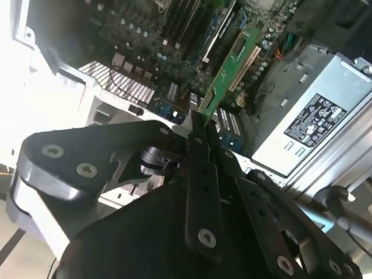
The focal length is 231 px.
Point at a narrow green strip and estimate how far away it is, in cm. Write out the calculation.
Position in the image: (229, 64)
Edges: (204, 115), (254, 28)
Span in the image = √((254 − 204)² + (115 − 28)²) = 100 px
Actual span ≈ 6.5 cm
Distance from the camera = focal length × actual span ÷ span in the image = 231 × 6.5 ÷ 100 = 15.0 cm
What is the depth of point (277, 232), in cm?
8.0
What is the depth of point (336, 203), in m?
0.544
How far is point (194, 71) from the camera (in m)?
0.420
